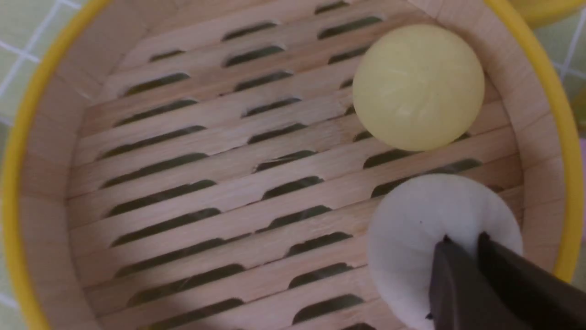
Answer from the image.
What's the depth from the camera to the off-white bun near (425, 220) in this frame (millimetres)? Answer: Around 118 millimetres.
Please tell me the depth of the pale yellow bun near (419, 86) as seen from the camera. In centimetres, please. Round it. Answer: Around 17 centimetres.
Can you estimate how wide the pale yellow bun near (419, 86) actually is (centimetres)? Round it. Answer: About 6 centimetres.
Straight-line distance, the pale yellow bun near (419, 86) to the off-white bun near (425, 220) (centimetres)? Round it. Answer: Just about 7 centimetres.
